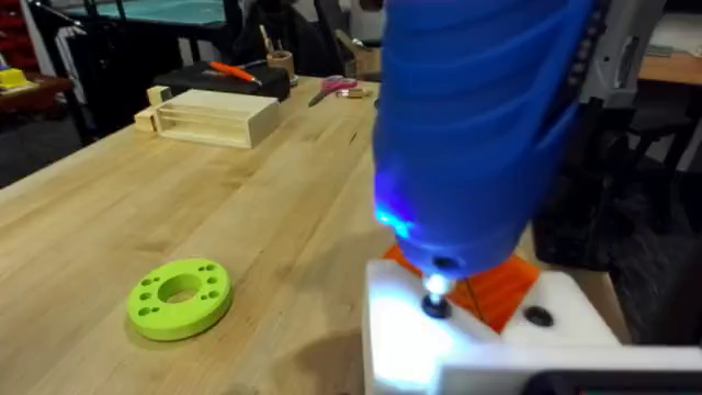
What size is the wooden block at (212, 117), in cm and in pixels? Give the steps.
True size ≈ 20.9 cm
Opposite edges: (156, 111), (277, 125)
Size in the image = sqrt((277 - 156)^2 + (125 - 111)^2) = 122 px
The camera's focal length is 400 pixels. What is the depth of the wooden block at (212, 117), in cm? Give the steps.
Depth = focal length * true size / size in the image = 400 * 20.9 / 122 = 68.5 cm
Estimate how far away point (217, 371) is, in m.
0.315
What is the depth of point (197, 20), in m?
1.703
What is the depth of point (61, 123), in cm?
279.3
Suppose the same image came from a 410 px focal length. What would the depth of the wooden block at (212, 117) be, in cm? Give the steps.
Depth = focal length * true size / size in the image = 410 * 20.9 / 122 = 70.2 cm
